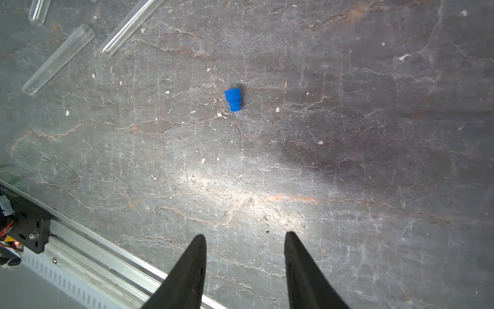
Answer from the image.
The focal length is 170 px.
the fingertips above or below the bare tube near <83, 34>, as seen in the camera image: below
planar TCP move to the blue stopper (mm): left 12, then up 57
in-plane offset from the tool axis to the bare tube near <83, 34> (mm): left 219, then up 113
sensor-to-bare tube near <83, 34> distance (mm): 234
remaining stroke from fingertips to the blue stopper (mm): 119
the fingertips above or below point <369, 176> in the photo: below
